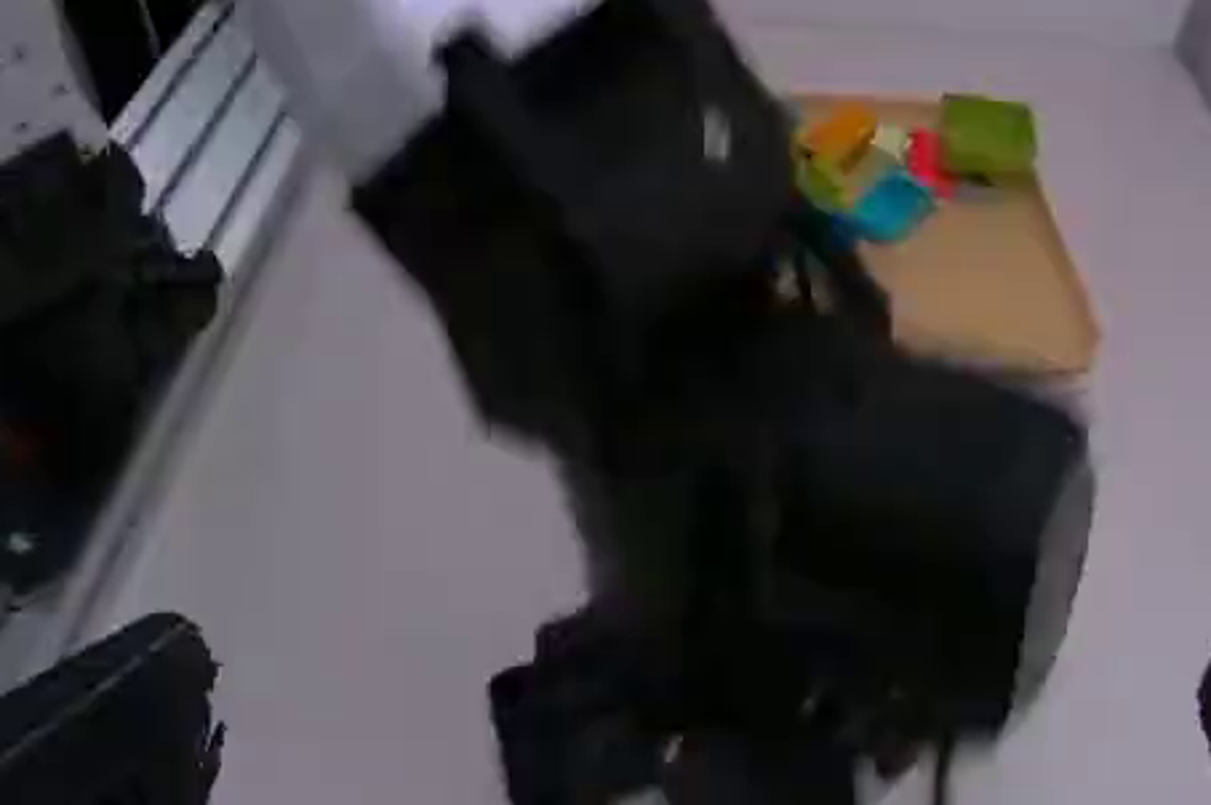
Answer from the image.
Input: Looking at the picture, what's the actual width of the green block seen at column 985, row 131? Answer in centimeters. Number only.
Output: 6.4
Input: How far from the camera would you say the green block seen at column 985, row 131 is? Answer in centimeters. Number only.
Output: 72.0
